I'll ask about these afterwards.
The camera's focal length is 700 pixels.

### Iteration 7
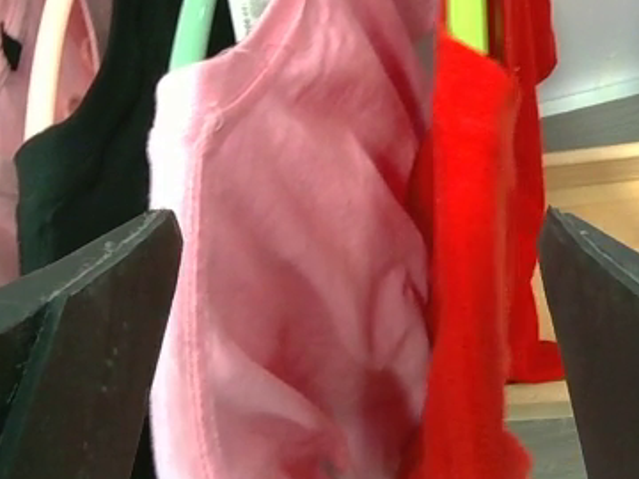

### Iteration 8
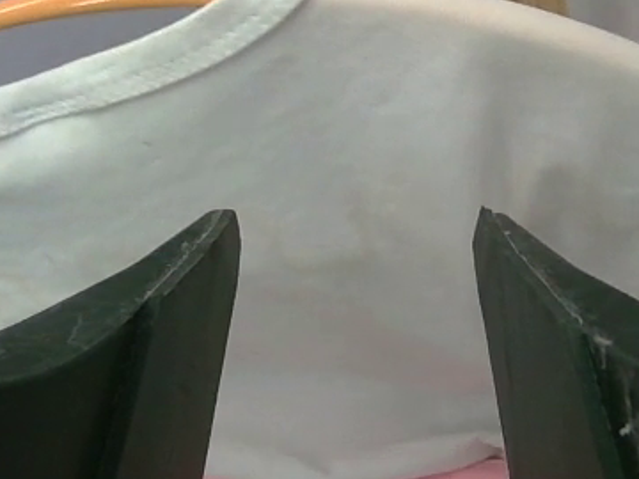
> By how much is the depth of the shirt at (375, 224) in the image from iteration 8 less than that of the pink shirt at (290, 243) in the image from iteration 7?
6.8 cm
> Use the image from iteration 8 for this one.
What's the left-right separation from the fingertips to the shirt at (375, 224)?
0.6 cm right
